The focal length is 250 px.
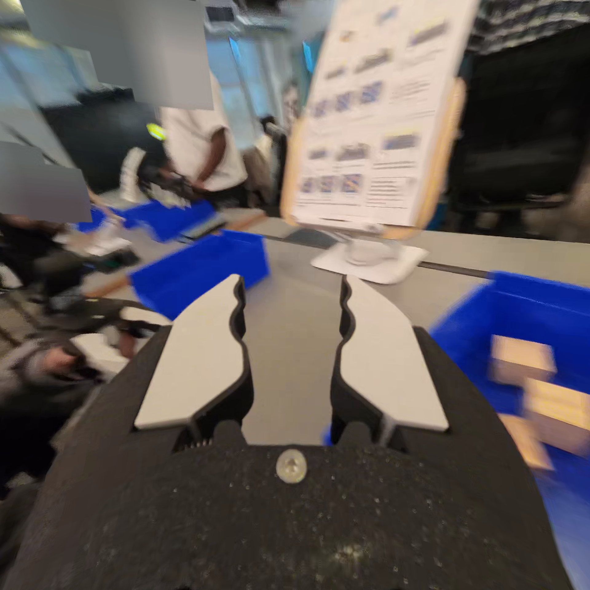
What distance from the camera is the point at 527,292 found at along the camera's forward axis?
0.275 m

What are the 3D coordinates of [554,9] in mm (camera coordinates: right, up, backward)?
(1125, 1236, -1073)

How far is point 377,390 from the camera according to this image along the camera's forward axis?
6.8cm

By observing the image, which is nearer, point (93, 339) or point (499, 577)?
point (499, 577)

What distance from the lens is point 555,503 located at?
7.70 inches

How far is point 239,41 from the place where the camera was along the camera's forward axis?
4556 mm

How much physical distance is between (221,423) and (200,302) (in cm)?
5.5

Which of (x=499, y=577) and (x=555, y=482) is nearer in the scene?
(x=499, y=577)

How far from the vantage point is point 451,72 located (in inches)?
13.33

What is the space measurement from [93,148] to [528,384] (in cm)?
440.0

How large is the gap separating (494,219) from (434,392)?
216.4 centimetres

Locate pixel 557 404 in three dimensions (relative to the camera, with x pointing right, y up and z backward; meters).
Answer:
(0.229, -0.096, -0.216)

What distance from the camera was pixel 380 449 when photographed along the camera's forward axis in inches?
2.04

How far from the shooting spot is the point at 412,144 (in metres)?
0.376

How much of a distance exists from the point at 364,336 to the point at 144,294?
67.3 centimetres

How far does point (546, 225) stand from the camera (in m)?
1.704

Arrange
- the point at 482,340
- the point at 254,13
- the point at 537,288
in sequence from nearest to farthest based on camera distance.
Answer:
the point at 537,288 < the point at 482,340 < the point at 254,13

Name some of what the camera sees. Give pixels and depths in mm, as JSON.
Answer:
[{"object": "stand", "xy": [373, 127], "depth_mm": 420}]
